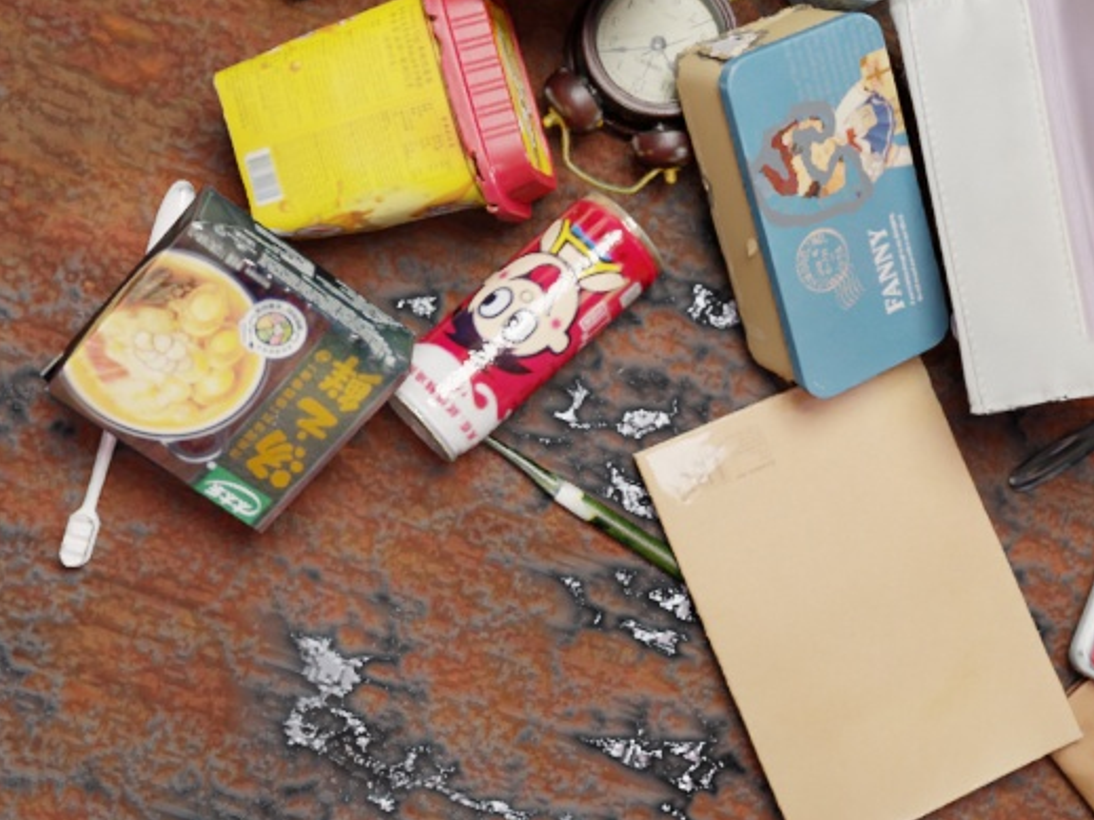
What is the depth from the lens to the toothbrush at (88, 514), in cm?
87.7
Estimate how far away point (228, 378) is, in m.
0.81
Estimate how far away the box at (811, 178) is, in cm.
90.0
